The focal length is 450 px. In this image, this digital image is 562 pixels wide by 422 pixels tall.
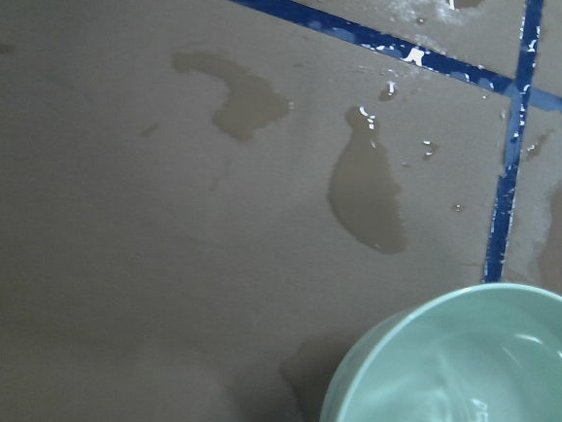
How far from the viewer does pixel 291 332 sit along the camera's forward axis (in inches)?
7.62

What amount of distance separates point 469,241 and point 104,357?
168 mm

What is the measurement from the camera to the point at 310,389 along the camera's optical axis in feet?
0.634

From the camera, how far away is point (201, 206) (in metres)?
0.190

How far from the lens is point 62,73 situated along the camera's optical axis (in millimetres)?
183

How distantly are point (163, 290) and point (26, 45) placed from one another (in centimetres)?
11.1

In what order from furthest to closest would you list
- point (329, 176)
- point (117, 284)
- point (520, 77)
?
point (520, 77) > point (329, 176) > point (117, 284)

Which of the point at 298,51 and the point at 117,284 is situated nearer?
the point at 117,284

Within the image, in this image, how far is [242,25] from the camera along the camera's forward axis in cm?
19.9

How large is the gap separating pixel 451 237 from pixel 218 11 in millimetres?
147

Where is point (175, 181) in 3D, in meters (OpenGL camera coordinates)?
(-0.044, 0.012, -0.189)

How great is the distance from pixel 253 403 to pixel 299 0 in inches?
6.98

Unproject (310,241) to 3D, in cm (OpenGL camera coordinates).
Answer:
(1.3, -1.3, -19.8)

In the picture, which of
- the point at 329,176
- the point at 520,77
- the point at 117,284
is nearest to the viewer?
the point at 117,284

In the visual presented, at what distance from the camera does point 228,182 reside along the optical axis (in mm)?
193

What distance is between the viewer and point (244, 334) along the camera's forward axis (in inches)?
7.46

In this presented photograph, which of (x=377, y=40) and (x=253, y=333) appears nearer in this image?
(x=253, y=333)

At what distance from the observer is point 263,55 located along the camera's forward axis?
0.657 feet

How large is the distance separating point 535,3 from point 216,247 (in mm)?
204

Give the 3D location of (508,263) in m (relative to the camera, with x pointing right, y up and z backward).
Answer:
(0.110, -0.026, -0.217)

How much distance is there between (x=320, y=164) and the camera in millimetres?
202

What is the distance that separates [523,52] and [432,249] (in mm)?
113

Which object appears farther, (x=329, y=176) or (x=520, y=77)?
(x=520, y=77)
